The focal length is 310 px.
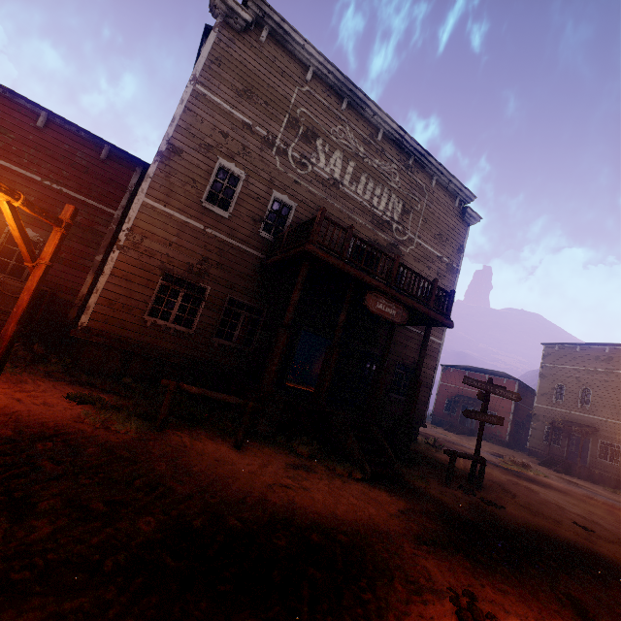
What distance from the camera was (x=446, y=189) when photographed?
15.6 m

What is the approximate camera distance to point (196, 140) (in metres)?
9.53

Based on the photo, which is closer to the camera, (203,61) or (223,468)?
(223,468)

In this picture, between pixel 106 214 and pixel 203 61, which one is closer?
pixel 203 61

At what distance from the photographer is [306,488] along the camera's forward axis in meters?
5.21

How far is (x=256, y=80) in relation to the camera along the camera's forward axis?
10531mm

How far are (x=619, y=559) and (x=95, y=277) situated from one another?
16526 mm

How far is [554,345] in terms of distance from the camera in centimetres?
3025

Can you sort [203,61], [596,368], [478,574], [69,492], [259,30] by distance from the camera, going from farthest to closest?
1. [596,368]
2. [259,30]
3. [203,61]
4. [478,574]
5. [69,492]

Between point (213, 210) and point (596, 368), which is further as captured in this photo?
point (596, 368)

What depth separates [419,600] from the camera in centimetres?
316

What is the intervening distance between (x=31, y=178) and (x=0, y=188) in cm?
742

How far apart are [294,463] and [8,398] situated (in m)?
4.99

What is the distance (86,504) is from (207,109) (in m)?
10.6

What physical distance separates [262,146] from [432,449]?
573 inches

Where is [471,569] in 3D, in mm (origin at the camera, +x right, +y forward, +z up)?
(2176, 4207, -3504)

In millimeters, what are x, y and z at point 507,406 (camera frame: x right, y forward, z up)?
(20221, 31797, -9787)

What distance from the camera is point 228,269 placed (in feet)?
32.9

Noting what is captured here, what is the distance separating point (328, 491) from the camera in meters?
5.38

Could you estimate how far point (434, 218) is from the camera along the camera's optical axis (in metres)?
15.1

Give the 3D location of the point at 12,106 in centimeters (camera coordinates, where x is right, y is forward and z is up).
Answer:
(-920, 958, 630)

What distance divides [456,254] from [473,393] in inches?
965

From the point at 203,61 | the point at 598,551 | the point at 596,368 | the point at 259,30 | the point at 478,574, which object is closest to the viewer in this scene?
the point at 478,574
